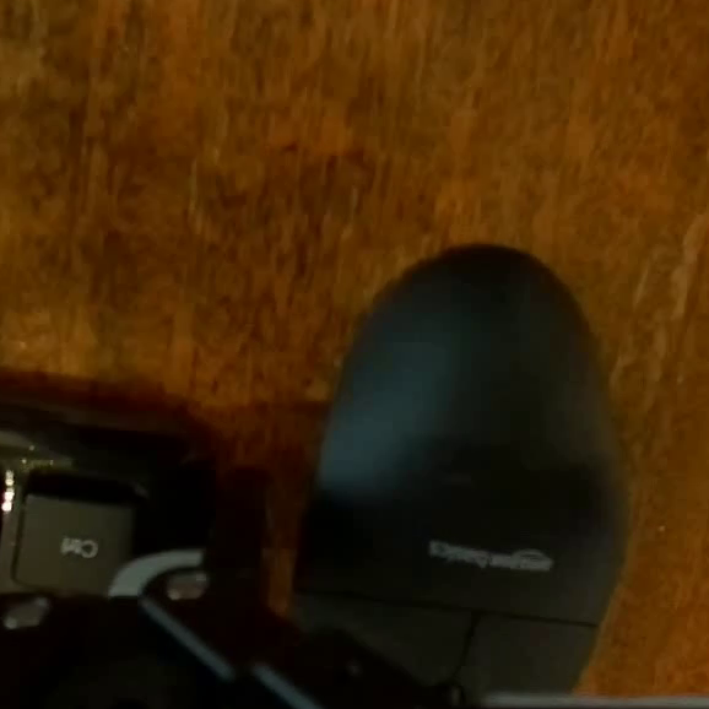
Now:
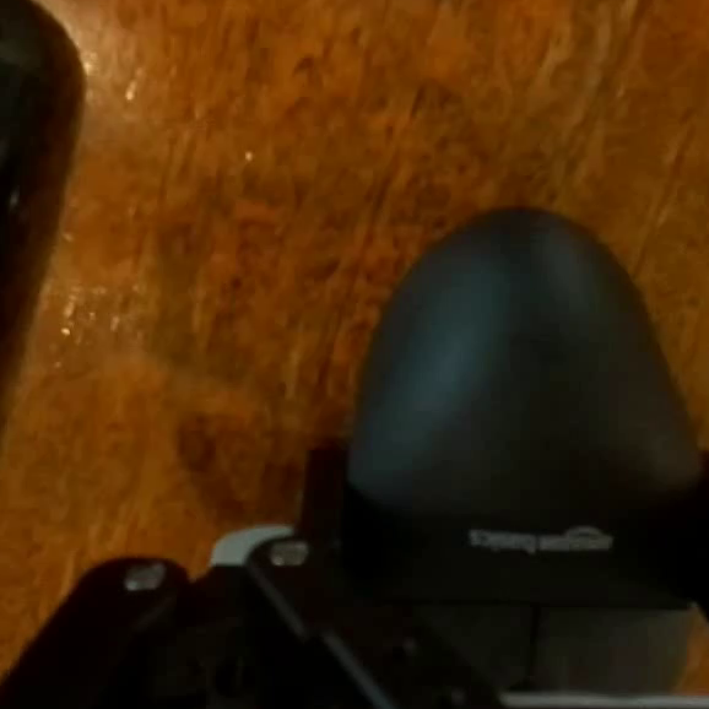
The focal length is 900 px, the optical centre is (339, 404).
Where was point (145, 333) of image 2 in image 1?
hidden
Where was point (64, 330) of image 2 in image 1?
hidden
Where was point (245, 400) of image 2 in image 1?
hidden
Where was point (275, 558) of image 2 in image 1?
on the gripper
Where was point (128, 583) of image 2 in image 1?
on the gripper
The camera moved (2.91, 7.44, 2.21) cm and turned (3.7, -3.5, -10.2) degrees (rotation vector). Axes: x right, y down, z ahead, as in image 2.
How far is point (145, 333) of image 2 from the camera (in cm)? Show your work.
Match in image 1: hidden, so can't triangulate
Estimated depth ≈ 16.0 cm
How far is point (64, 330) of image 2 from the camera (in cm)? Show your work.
Match in image 1: hidden, so can't triangulate
Estimated depth ≈ 16.0 cm
